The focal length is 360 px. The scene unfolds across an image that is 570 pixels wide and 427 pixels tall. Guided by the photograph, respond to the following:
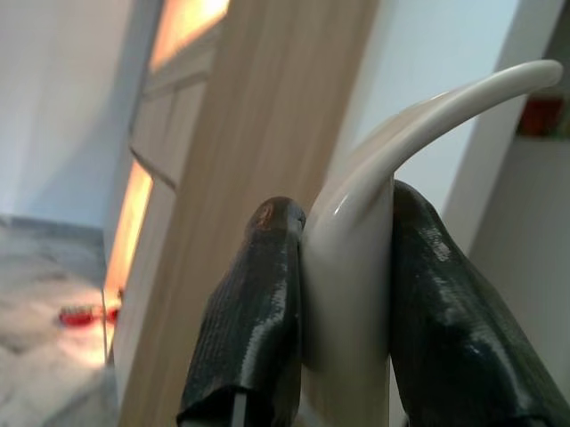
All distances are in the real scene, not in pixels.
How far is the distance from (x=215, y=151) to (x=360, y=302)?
908 millimetres

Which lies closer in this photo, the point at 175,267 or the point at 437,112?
the point at 437,112

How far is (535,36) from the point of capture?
0.82m

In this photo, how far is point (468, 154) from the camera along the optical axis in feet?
2.64

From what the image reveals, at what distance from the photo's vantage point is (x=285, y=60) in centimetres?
97.8

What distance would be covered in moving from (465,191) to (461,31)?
379mm

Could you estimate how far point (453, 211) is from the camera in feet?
2.66

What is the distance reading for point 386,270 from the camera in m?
0.07

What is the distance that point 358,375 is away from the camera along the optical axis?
0.239 ft

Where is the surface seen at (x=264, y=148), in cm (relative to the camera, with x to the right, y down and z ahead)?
(-5.4, -16.1, 100.2)

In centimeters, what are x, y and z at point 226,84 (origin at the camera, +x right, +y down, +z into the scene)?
(-14.8, -31.2, 92.0)

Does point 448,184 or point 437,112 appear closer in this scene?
point 437,112

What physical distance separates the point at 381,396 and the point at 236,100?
3.055 feet

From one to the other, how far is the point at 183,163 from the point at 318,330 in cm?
92.9

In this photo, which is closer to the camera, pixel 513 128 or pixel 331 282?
pixel 331 282

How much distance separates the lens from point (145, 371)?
1001 mm

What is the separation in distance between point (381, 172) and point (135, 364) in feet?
3.63

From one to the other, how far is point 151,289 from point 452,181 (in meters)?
0.81

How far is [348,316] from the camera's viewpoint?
0.07 metres

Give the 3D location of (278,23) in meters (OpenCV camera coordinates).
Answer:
(-0.016, -0.483, 0.950)

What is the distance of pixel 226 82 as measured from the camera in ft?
3.02
